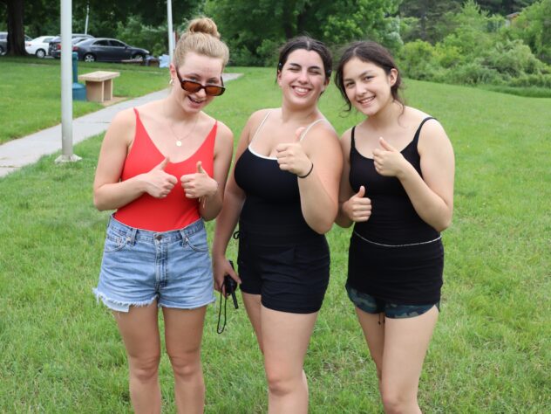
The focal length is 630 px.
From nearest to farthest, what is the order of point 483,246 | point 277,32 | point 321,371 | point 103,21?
point 321,371, point 483,246, point 103,21, point 277,32

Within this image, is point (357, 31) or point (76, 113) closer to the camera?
point (76, 113)

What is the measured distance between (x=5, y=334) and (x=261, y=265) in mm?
2120

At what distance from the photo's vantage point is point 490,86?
35562 mm

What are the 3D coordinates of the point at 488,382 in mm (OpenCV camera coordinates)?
(1174, 963, 3477)

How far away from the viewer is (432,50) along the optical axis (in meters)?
45.5

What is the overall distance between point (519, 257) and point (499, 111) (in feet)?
43.3

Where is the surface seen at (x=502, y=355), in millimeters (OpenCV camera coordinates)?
(1350, 884, 3754)

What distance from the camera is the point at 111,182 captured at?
8.14 feet

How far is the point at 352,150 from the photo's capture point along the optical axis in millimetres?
2531

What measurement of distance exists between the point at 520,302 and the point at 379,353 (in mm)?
2269

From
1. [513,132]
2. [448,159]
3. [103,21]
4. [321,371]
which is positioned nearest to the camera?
[448,159]

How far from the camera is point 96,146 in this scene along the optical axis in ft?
31.6

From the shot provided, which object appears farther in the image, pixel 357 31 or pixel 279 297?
pixel 357 31

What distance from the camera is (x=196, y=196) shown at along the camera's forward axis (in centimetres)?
240

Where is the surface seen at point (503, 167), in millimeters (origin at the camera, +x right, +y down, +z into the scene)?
(3383, -589, 9367)

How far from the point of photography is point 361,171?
2.46 m

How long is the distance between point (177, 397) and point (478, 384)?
170cm

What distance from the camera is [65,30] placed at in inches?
337

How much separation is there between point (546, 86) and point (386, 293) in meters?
38.6

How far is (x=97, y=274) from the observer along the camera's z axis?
4.80 m

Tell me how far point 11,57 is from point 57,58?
5.00 m

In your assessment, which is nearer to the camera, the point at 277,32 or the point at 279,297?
the point at 279,297
